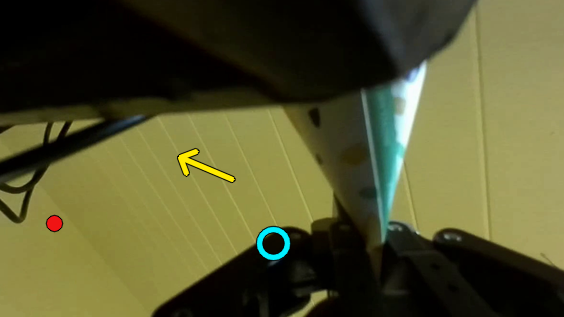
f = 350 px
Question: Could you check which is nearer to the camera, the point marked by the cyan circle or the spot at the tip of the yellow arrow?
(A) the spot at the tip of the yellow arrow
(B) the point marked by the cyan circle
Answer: B

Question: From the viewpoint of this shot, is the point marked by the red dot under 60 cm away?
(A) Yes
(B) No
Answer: B

